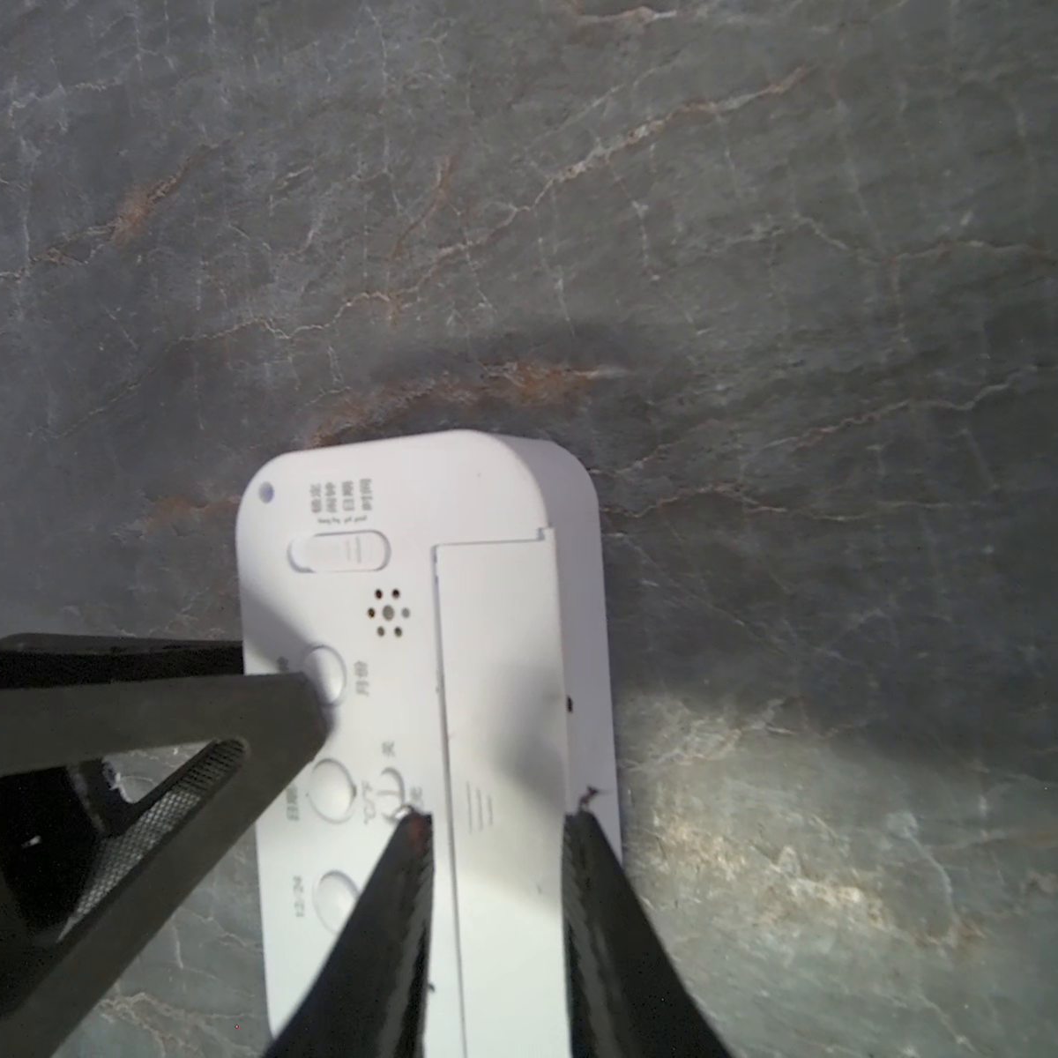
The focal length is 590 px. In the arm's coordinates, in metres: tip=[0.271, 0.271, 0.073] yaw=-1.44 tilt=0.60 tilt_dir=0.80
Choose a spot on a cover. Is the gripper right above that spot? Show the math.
Cover: at (493, 687)
Going straight down, the gripper lands at: (524, 811)
Gap right in the image ≈ -0.006 m
Gap up in the image ≈ 0.021 m
Image right, in the arm's axes = (cos(yaw), sin(yaw)) = (cos(-1.44), sin(-1.44)) = (0.130, -0.991)
Image up, in the arm's axes = (-sin(yaw), cos(yaw)) = (0.991, 0.130)
Move = gap right × image right + gap up × image up = -0.006 × (0.130, -0.991) + 0.021 × (0.991, 0.130) = (0.020, 0.009) m
Goal = tip + move = (0.271, 0.271) + (0.020, 0.009) = (0.291, 0.280) m
Length of the move = √(0.020² + 0.009²) = 0.022 m
Lined up (within 0.02 m)? 0.022 ≥ 0.02, so no
